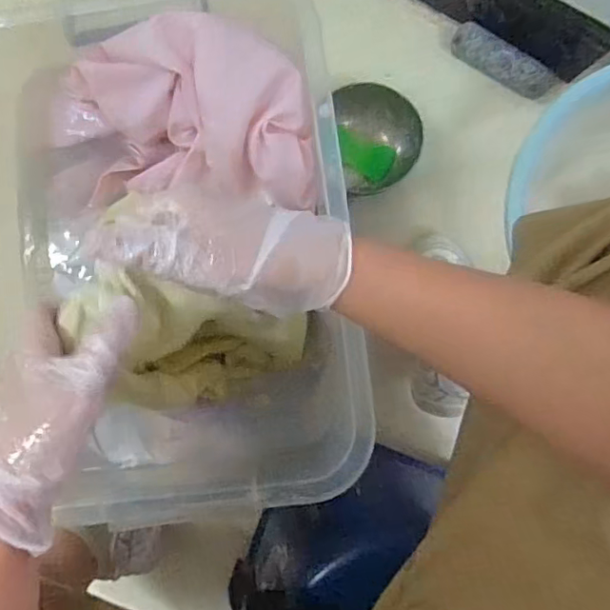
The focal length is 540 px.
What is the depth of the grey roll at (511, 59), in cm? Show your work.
Opposite edges: (454, 32), (553, 93)
Real size ≈ 15.9 cm
Size in the image = √((553 - 454)² + (93 - 32)²) = 116 px
Distance = focal length · real size / size in the image = 540 · 15.9 / 116 = 74.0 cm
